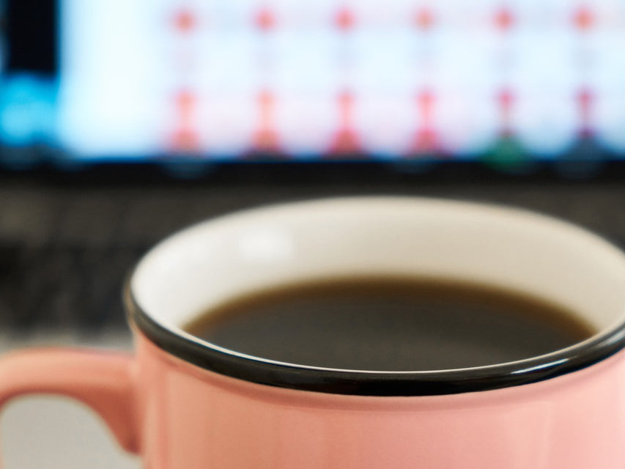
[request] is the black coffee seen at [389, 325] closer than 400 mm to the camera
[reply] yep
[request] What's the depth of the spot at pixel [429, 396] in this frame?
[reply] 202 mm
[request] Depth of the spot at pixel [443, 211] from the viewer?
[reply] 274 mm
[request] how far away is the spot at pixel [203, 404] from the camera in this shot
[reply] 212 mm
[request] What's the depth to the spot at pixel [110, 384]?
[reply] 232 mm
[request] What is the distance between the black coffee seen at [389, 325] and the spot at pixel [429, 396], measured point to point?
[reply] 70 mm
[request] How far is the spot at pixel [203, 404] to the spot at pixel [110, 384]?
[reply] 26 mm
